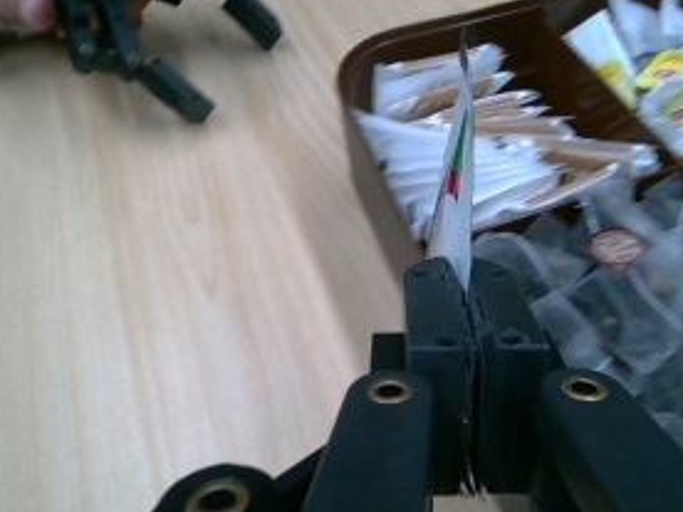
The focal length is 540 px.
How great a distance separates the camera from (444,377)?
7.7 cm

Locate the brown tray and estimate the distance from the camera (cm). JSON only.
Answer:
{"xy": [372, 63], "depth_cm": 27.1}

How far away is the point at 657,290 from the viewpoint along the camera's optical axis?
175mm

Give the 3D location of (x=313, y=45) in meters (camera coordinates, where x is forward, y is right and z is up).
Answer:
(0.381, -0.018, 0.147)

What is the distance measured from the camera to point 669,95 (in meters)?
0.240

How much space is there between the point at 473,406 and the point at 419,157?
0.168 meters

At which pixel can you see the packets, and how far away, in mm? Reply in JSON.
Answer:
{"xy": [503, 154], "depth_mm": 227}

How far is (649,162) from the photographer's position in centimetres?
21.4

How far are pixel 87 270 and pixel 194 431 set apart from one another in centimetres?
10.9

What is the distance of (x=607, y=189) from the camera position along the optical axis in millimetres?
208

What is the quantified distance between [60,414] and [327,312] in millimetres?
120

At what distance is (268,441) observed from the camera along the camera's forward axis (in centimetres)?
22.3

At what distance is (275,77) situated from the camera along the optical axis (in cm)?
36.4

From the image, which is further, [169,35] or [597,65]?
[169,35]

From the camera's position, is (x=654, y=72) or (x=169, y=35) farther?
(x=169, y=35)

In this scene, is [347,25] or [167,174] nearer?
[167,174]

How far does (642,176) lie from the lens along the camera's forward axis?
8.32 inches

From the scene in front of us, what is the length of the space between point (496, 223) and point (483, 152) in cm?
4.0

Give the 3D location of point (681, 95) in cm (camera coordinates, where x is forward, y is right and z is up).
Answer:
(23.9, 16.2, 7.7)

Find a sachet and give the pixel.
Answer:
(454, 179)
